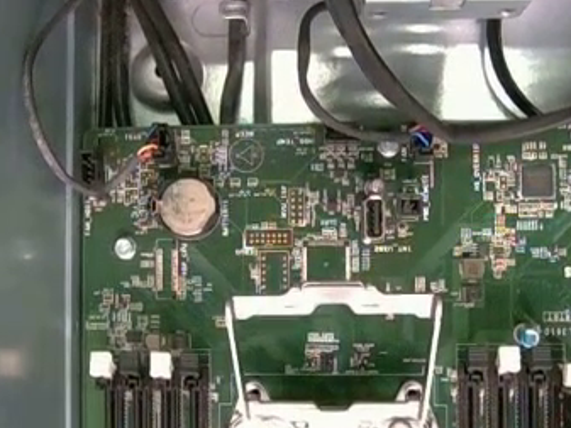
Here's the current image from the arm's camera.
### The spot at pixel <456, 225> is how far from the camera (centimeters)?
Approx. 23.5 cm

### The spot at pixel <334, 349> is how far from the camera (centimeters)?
Approx. 23.4 cm

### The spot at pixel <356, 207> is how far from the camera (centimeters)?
Approx. 23.8 cm

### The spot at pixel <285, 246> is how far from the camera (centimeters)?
Approx. 23.9 cm

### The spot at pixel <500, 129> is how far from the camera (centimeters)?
Approx. 22.8 cm

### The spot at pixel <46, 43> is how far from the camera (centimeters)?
Approx. 22.3 cm

